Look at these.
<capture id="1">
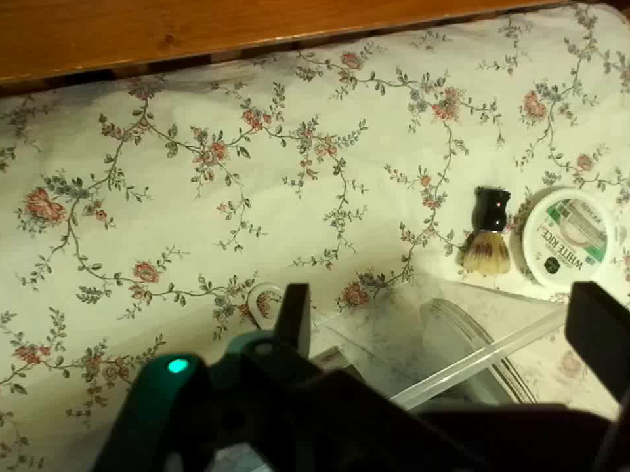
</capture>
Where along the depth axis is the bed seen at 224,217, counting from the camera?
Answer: Depth: 52.7 centimetres.
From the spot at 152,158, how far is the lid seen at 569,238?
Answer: Just about 50.7 centimetres.
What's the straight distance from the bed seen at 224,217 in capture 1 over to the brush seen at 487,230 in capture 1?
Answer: Somewhere around 31.3 centimetres.
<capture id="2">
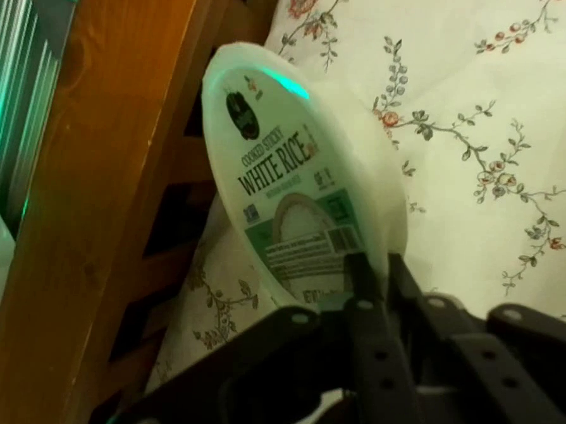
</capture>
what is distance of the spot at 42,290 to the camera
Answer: Its depth is about 27.5 centimetres.
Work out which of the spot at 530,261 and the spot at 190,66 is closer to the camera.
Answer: That's the spot at 190,66.
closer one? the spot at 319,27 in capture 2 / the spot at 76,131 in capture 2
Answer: The spot at 76,131 in capture 2, I think.
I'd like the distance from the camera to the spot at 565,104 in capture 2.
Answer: 27.6 centimetres or so.
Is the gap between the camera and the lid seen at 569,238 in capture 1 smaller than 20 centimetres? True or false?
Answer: false
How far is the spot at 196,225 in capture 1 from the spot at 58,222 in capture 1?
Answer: Around 12.9 centimetres.
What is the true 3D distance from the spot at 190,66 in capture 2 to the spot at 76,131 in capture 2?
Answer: The distance is about 7.0 centimetres.
